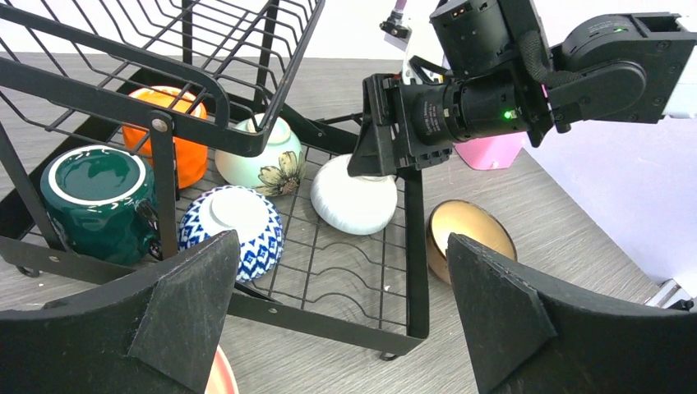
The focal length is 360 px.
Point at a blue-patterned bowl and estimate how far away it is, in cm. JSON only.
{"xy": [231, 208], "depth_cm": 35.5}
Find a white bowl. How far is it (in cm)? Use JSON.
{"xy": [354, 201], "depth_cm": 42.8}
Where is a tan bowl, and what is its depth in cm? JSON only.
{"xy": [458, 217], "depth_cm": 50.0}
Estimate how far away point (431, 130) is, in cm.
34.0
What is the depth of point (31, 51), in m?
0.510
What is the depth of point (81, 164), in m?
0.299
